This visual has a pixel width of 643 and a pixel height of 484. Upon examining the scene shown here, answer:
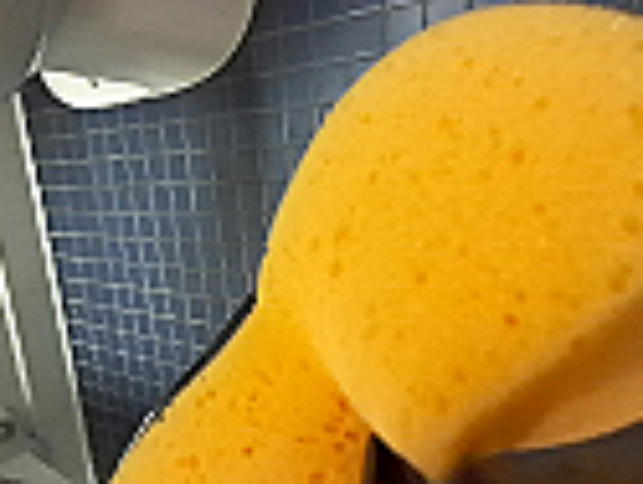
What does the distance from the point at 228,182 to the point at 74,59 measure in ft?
0.881

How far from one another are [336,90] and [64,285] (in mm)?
839

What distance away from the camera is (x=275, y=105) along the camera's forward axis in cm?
66.8

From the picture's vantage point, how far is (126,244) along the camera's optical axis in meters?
0.918

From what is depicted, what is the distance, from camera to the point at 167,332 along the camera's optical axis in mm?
906

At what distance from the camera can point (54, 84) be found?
880 mm

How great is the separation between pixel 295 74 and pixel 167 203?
13.94 inches

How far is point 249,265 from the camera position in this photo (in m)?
0.755

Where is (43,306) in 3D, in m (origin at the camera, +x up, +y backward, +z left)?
(-0.153, -1.077, 0.659)

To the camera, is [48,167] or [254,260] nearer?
[254,260]

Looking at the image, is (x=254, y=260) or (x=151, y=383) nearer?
(x=254, y=260)

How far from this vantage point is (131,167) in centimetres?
86.3

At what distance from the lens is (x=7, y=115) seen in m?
0.989

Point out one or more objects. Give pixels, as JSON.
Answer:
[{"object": "sponge", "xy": [491, 234]}]

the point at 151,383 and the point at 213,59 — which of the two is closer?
the point at 213,59

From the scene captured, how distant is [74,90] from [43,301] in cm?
51.7

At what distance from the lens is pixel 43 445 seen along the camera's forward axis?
1.074 meters

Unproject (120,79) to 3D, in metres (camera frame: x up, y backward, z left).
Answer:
(0.240, -0.671, 0.296)
